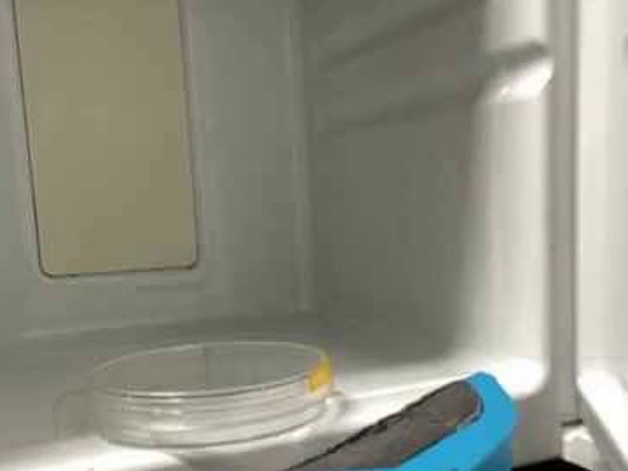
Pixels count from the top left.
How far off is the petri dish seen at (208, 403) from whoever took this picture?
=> about 26.8 cm
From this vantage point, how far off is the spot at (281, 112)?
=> about 54.3 cm
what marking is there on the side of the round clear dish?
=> a small yellow-orange patch
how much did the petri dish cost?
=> i can't tell the price of the dish from a photo.
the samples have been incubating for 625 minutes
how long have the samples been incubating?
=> they've been incubating for 625 minutes.
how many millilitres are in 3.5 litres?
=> there are 3500 millilitres in 3.5 litres.
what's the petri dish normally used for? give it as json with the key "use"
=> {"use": "growing cell or microbe cultures"}
